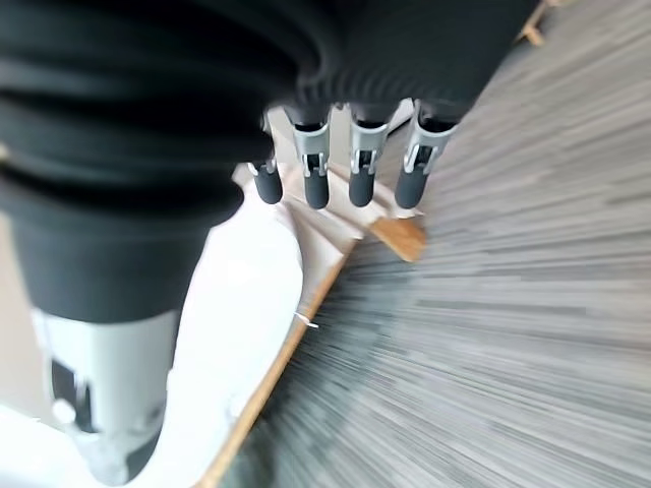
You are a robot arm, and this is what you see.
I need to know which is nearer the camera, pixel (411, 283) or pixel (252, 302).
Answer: pixel (252, 302)
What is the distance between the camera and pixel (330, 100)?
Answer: 7.9 centimetres
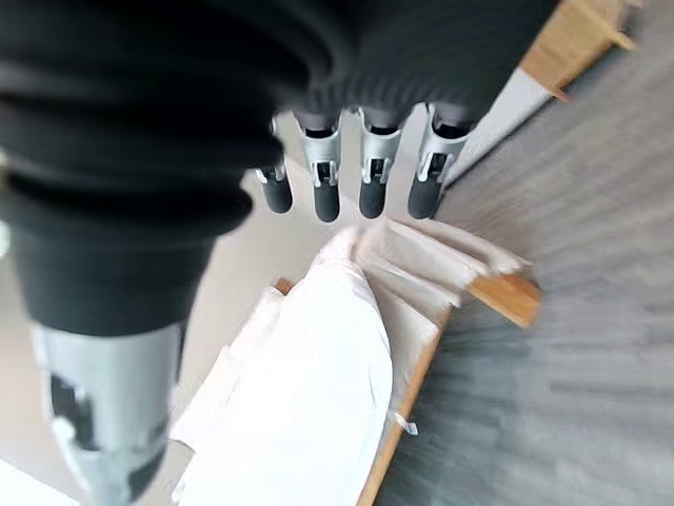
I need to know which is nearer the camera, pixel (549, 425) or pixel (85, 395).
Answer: pixel (85, 395)
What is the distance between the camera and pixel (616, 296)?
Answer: 73.6 centimetres
